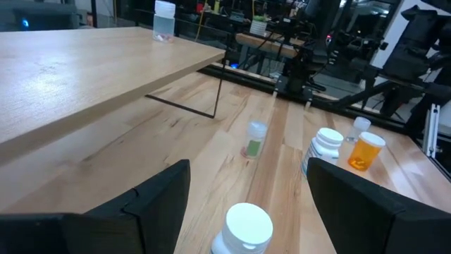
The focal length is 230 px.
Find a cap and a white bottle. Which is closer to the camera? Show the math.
Cap: at (370, 137), depth ≈ 43.1 cm
White bottle: at (162, 31), depth ≈ 38.5 cm
Comparison: 38.5 < 43.1
Closer: white bottle
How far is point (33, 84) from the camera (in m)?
0.17
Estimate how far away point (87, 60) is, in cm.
23.9
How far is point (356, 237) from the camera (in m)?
0.07
